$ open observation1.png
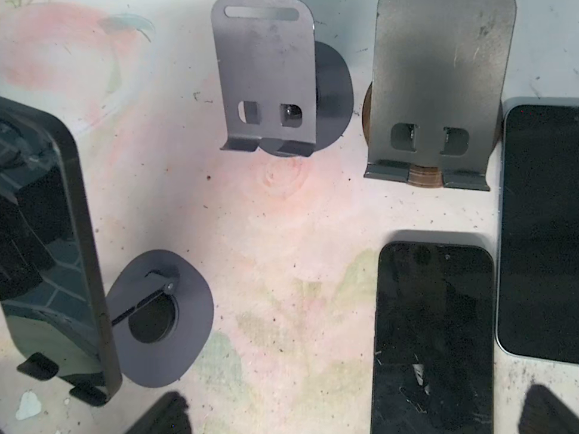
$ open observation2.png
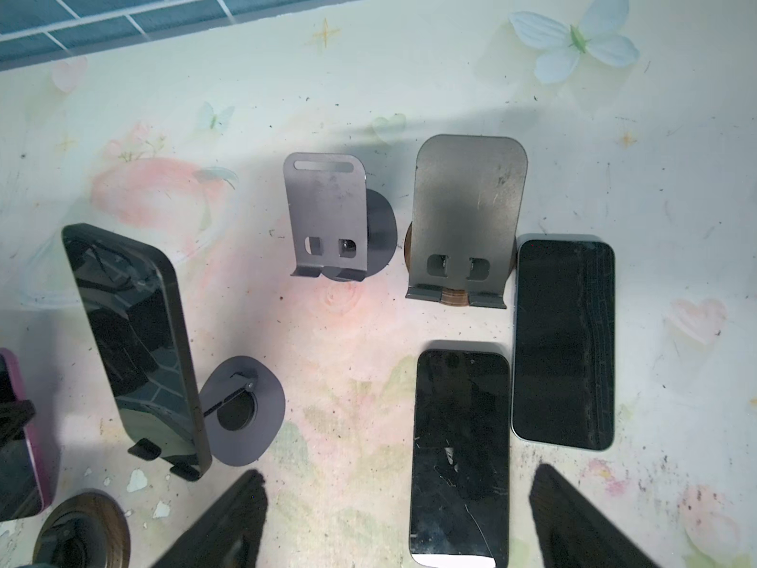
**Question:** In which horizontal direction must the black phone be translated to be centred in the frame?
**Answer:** Right

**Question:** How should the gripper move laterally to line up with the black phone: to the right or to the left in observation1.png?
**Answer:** Left

